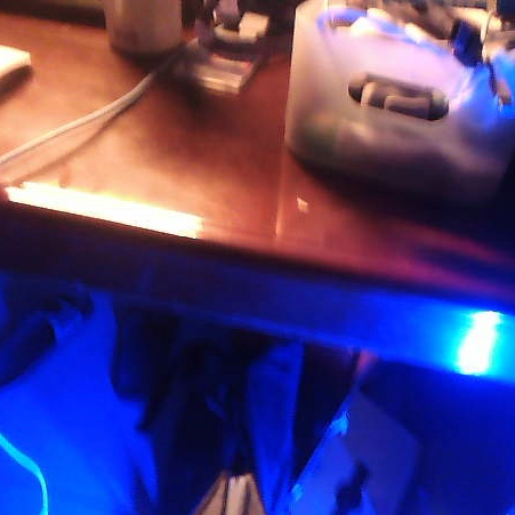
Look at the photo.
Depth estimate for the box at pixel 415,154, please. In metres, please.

0.316

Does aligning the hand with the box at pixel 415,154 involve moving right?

Yes.

